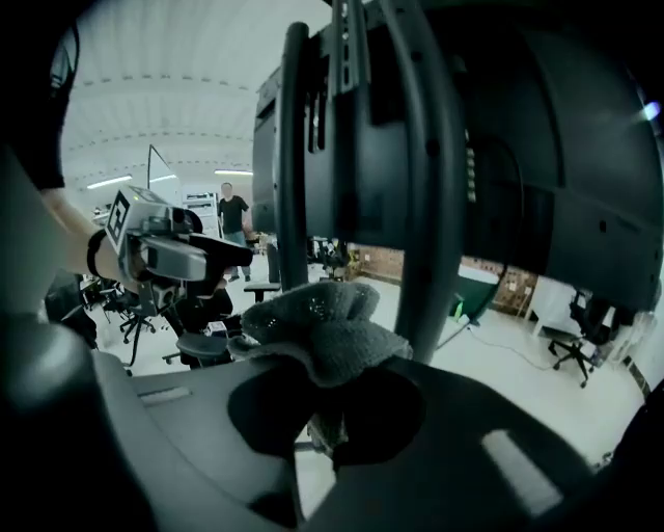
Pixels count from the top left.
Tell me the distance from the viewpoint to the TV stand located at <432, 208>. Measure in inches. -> 4 inches
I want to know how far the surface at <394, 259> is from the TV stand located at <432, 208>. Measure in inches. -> 104 inches
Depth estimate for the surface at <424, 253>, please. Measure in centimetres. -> 11 centimetres
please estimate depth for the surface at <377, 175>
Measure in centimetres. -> 21 centimetres
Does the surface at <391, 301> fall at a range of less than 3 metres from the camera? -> yes
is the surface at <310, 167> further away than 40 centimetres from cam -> no
